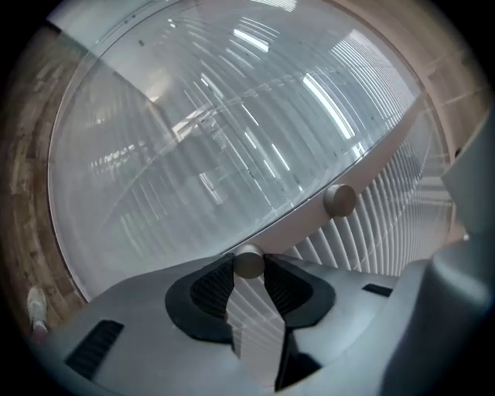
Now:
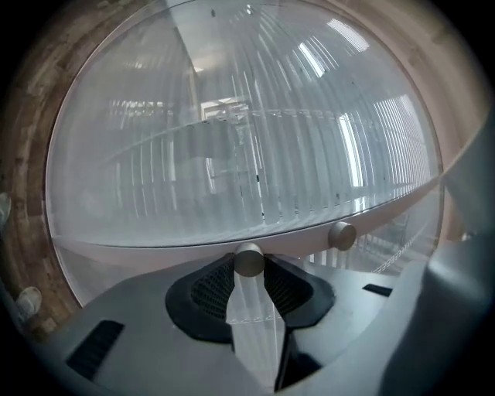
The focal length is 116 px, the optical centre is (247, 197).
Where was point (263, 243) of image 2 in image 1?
[257, 238]
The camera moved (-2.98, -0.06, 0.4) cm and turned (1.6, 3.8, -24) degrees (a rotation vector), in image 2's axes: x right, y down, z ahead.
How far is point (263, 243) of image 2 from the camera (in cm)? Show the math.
Same point in image 1: (257, 238)
Lens distortion: small
Without the rotation = (257, 238) rotated by (-1.6, -3.8, 24) degrees = (231, 241)
Parallax in x = 231 - 263 = -32 px
Pixels from centre = 231 - 247 = -16 px
Depth = (focal length · move right - pixels from centre · move ahead) / parallax = (116 · (-2.98) - (-16) · 0.4) / (-32) = (-345.68 - (-6.4)) / (-32) = -339.28 / (-32) = 10.6 cm
